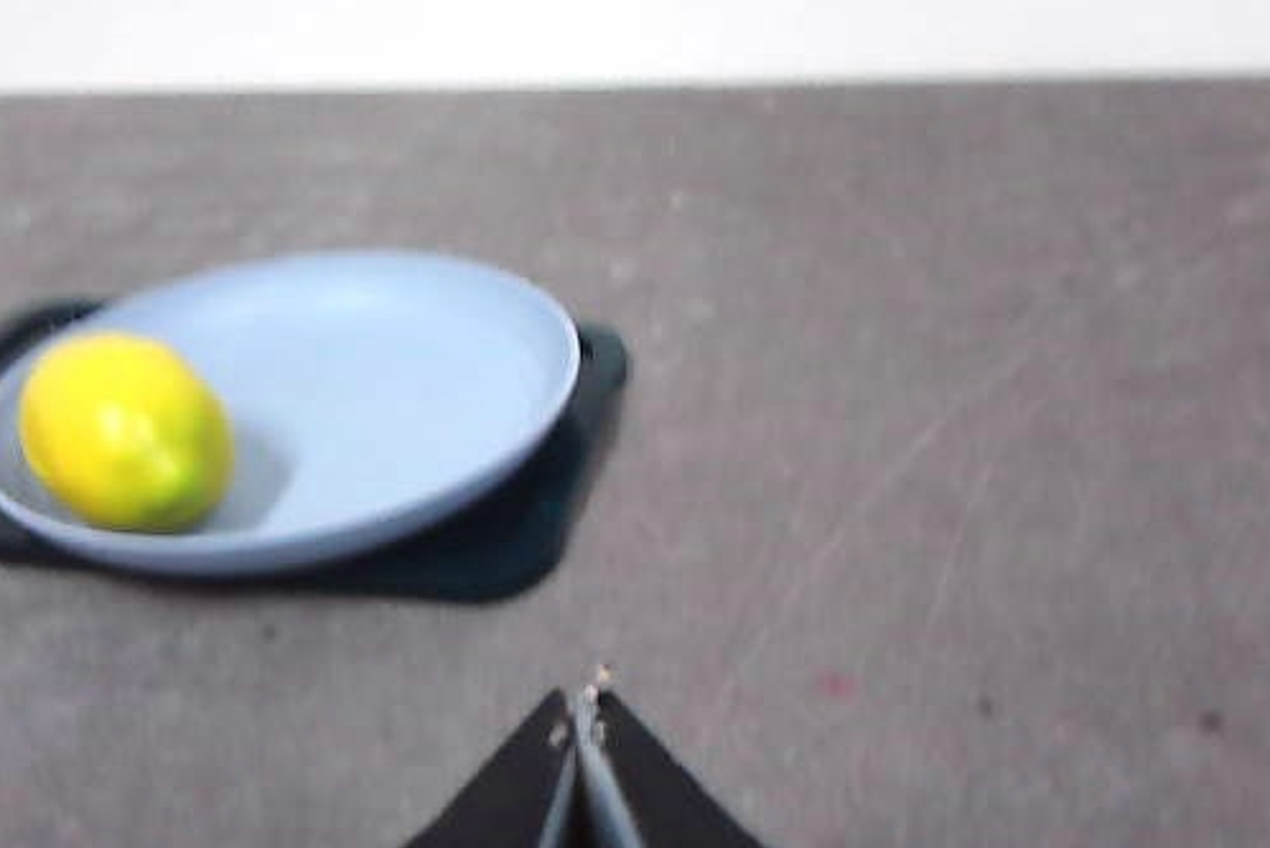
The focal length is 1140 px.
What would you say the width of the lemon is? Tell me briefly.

The true width of the lemon is 6.5 cm.

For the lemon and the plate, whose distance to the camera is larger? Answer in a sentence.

Between the lemon and the plate, the one lying at greater depth is the plate.

